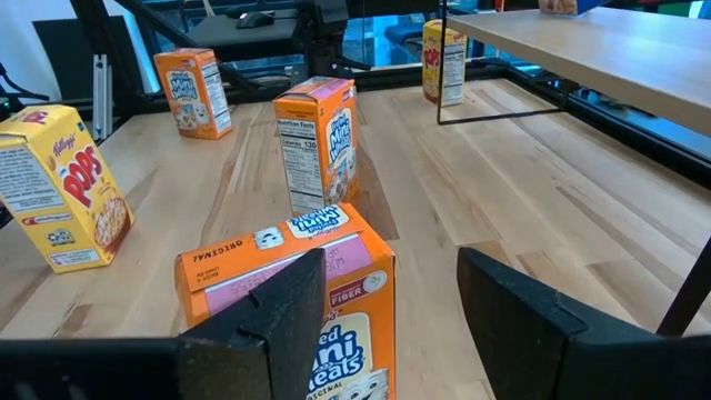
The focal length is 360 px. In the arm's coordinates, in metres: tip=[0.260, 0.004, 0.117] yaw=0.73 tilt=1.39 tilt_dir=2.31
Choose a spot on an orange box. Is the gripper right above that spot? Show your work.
Orange box: pixel (364, 297)
Where the gripper would land: below the image
Offset right in the image ≈ -0.012 m
Offset up in the image ≈ 0.011 m
Image right, in the arm's axes = (cos(yaw), sin(yaw)) = (cos(0.73), sin(0.73)) = (0.745, 0.667)
Image up, in the arm's axes = (-sin(yaw), cos(yaw)) = (-0.667, 0.745)
Move = offset right × image right + offset up × image up = -0.012 × (0.745, 0.667) + 0.011 × (-0.667, 0.745) = (-0.016, 0.000) m
Target = tip + move = (0.260, 0.004) + (-0.016, 0.000) = (0.244, 0.004) m
Distance to move = √((-0.016)² + 0.000²) = 0.016 m
Lined up (within 0.02 m)? 0.016 < 0.02, so yes
